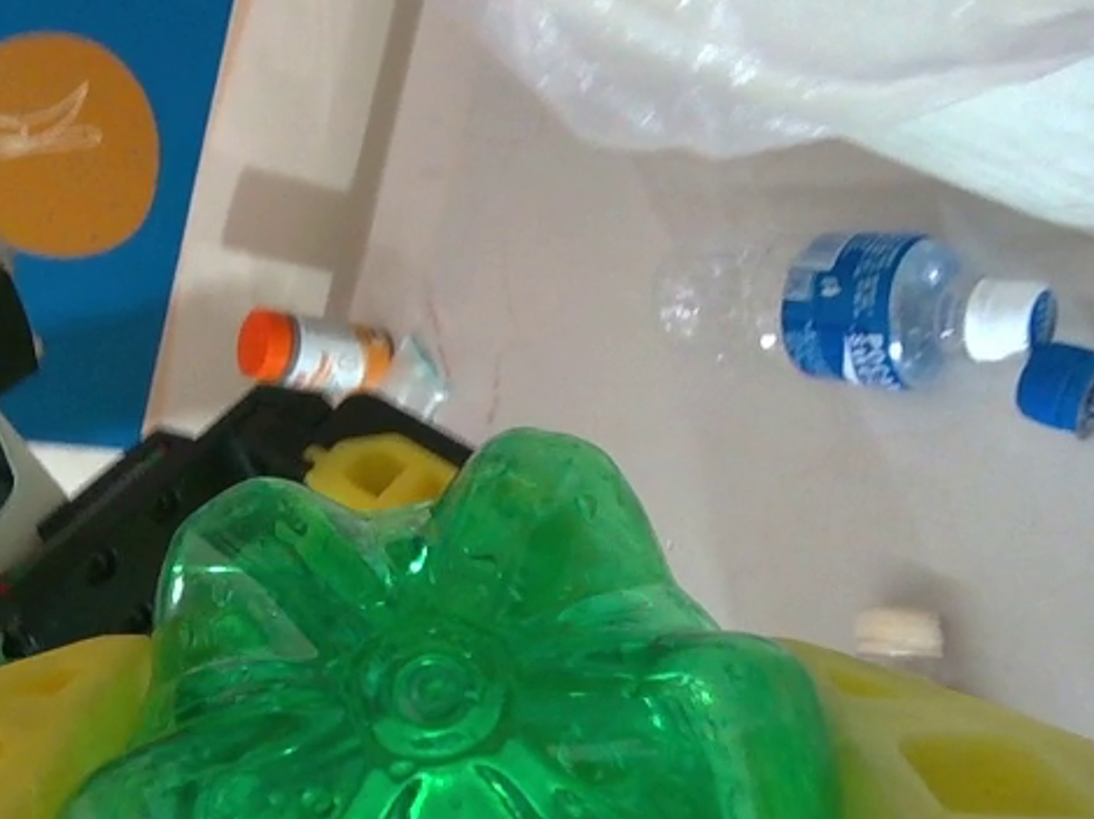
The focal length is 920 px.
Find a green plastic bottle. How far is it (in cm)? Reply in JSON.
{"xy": [467, 708], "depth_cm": 6.3}
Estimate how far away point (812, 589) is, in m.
0.419
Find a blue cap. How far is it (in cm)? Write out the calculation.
Pixel: (1062, 376)
Endpoints: (1047, 426), (1078, 348)
Size in pixels = √((1078 - 1047)² + (426 - 348)²) = 84 px
Actual size ≈ 2.9 cm
Distance from the camera = focal length · actual size / size in pixels = 920 · 2.9 / 84 = 31.8 cm
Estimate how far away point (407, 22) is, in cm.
76.8
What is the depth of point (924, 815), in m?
0.061
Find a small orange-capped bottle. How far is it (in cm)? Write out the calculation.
Pixel: (306, 353)
Endpoints: (238, 340), (387, 368)
Size in pixels = √((387 - 238)² + (368 - 340)²) = 152 px
Actual size ≈ 11.2 cm
Distance from the camera = focal length · actual size / size in pixels = 920 · 11.2 / 152 = 67.8 cm
